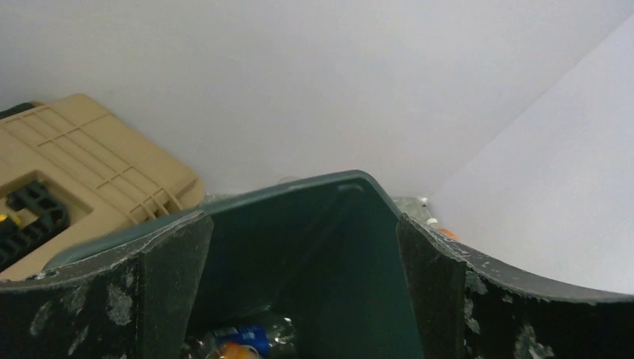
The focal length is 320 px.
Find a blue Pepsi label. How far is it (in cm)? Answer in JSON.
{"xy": [243, 334], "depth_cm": 46.7}
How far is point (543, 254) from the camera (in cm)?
75.6
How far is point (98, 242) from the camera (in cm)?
21.1
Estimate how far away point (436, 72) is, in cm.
62.7
